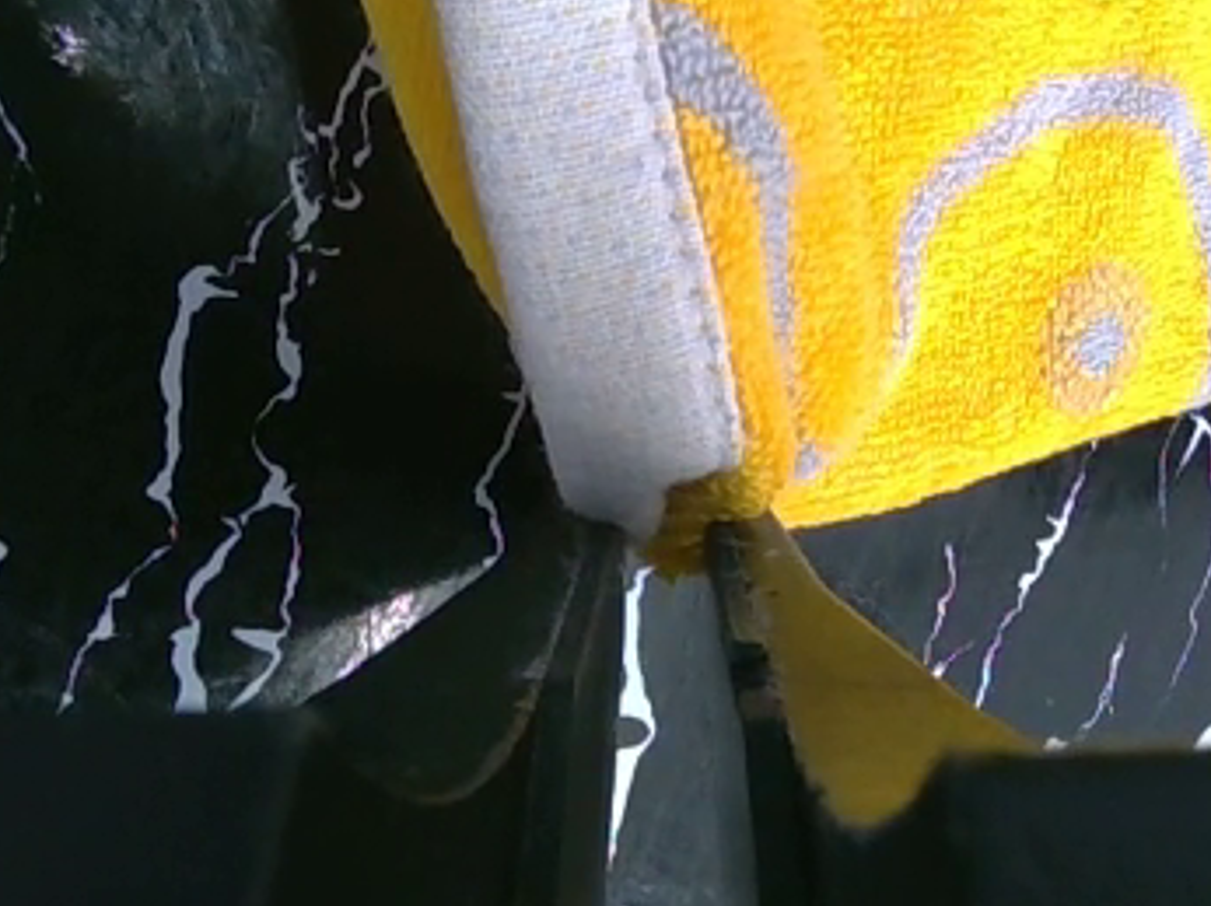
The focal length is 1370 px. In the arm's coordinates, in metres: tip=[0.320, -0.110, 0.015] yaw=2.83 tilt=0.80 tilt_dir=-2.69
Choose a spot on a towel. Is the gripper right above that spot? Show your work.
Towel: pixel (1062, 12)
Where the gripper would land: (621, 488)
Error right in the picture ≈ 0.059 m
Error up in the picture ≈ 0.051 m
Picture right, in the arm's axes = (cos(yaw), sin(yaw)) = (cos(2.83), sin(2.83)) = (-0.952, 0.307)
Picture up, in the arm's axes = (-sin(yaw), cos(yaw)) = (-0.307, -0.952)
Move = error right * picture right + error up * picture up = 0.059 * (-0.952, 0.307) + 0.051 * (-0.307, -0.952) = (-0.072, -0.030) m
Target = tip + move = (0.320, -0.110) + (-0.072, -0.030) = (0.248, -0.140) m
Length of the move = sqrt((-0.072)^2 + (-0.030)^2) = 0.078 m
Lined up (within 0.02 m)? 0.078 >= 0.02, so no
